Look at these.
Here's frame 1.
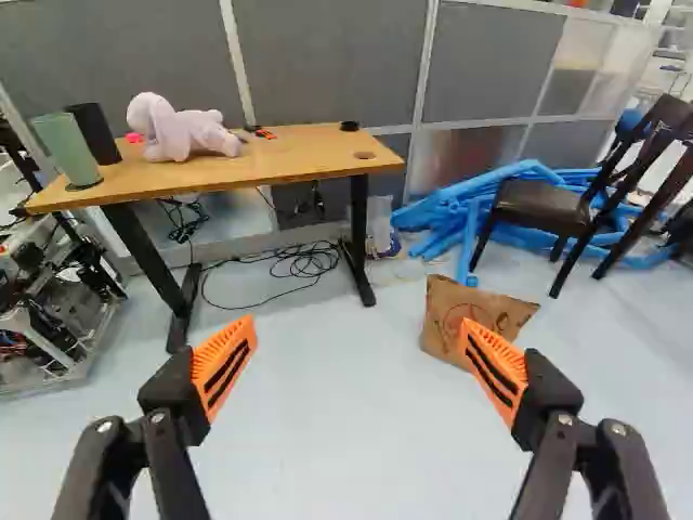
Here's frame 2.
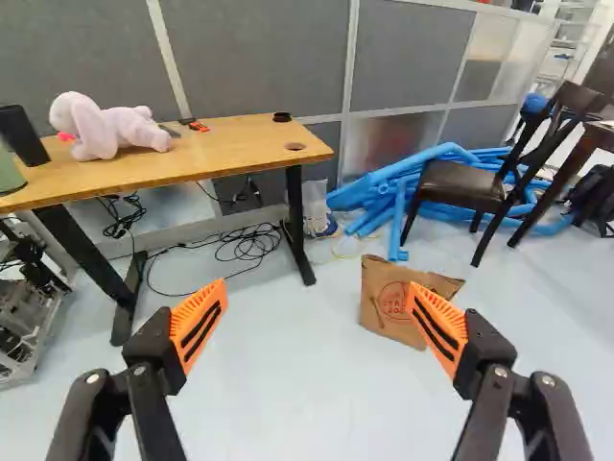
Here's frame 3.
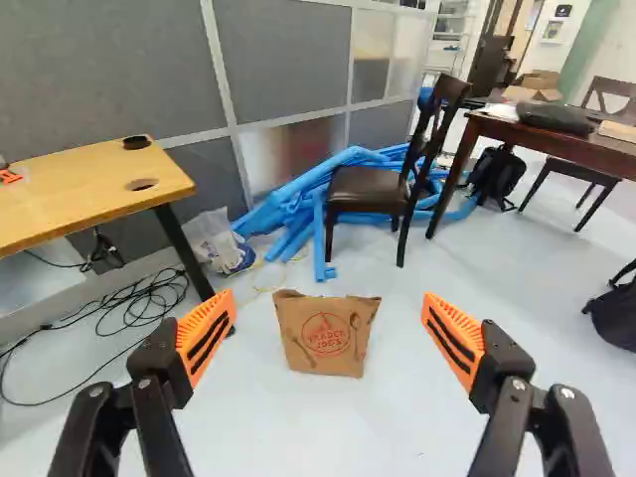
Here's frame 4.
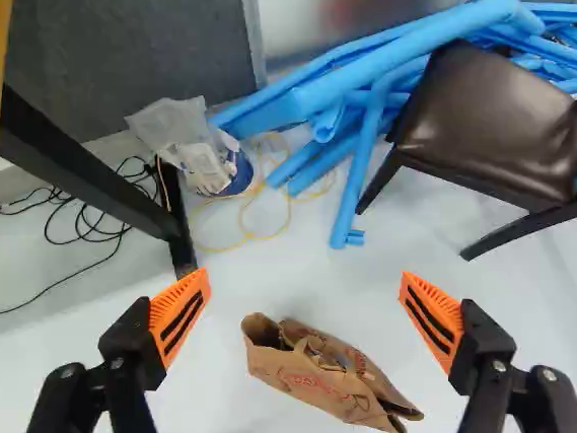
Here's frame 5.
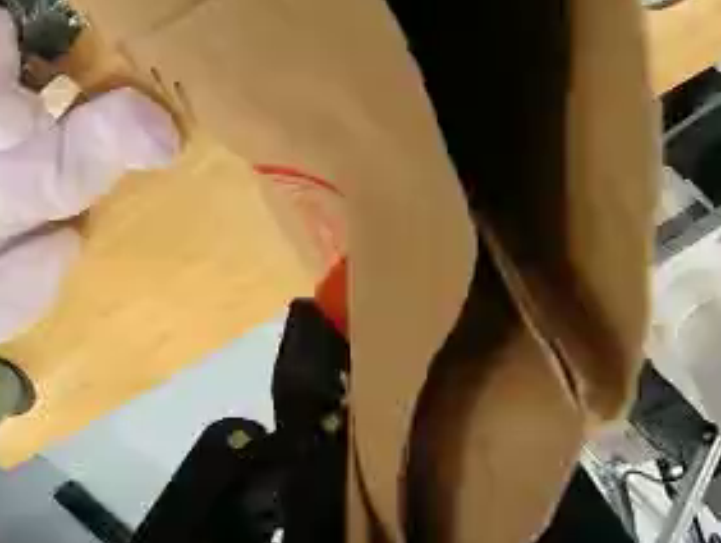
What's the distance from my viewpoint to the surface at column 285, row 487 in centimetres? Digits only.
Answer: 12.4
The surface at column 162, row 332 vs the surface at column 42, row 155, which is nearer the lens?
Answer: surface at column 42, row 155
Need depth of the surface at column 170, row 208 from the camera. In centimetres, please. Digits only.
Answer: 60.6
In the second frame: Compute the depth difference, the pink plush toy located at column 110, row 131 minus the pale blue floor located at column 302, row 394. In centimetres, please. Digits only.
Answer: -18.7
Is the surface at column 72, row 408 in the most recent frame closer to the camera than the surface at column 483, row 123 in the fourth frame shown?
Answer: no
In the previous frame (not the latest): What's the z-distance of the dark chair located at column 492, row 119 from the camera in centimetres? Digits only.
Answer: 53.7
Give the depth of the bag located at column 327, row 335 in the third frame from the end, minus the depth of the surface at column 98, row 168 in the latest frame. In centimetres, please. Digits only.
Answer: 37.4
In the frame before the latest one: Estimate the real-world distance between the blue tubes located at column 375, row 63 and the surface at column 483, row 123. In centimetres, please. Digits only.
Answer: 29.0
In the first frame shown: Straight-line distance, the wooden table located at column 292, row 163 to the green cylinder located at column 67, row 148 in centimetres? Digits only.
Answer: 59.1
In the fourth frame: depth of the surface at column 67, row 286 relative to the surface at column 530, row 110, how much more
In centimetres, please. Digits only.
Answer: 30.7
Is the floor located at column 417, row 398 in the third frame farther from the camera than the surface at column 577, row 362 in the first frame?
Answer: no
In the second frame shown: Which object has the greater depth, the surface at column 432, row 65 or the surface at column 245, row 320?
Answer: surface at column 432, row 65
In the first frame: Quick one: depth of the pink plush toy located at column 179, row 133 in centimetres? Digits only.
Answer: 76.0
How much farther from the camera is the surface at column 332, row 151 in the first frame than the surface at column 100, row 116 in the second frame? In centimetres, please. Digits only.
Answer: 28.8
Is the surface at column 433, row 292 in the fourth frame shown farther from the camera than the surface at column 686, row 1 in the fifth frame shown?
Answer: no
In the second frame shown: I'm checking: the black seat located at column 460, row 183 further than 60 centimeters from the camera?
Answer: yes
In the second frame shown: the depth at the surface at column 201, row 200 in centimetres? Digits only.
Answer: 137.1
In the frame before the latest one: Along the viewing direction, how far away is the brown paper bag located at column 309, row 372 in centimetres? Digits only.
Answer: 50.8
